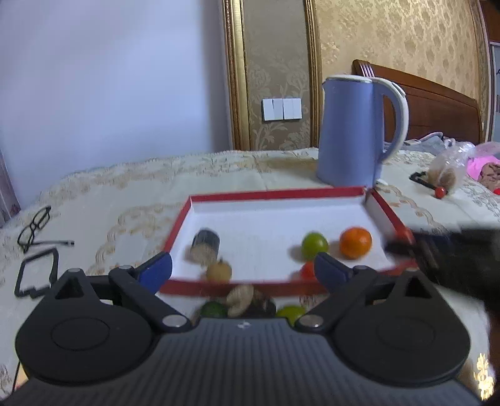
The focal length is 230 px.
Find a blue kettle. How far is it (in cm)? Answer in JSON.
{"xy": [351, 155], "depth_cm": 42.2}
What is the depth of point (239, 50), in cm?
76.6
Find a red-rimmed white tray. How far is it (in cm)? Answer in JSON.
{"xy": [261, 229], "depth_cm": 34.8}
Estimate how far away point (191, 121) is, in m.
0.947
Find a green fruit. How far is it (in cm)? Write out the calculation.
Pixel: (315, 243)
Endpoints: (301, 251), (325, 238)
Apparent span = sqrt((325 - 301)^2 + (251 - 238)^2) = 27 px
Actual span ≈ 3.4 cm
Distance from the camera = focal length * actual span / apparent span = 230 * 3.4 / 27 = 29.0 cm
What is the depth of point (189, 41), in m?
0.793
